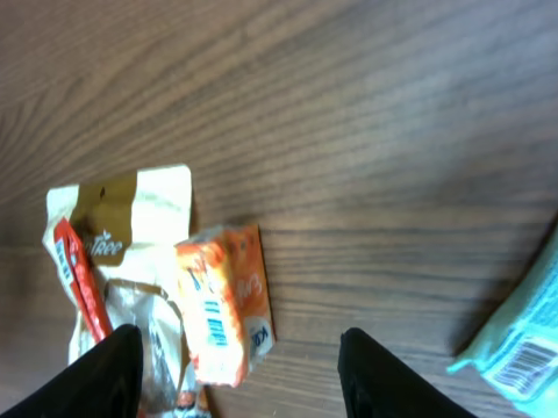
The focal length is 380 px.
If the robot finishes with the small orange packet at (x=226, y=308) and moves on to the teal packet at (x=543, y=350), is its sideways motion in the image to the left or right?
right

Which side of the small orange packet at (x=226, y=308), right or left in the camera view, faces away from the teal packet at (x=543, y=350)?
left

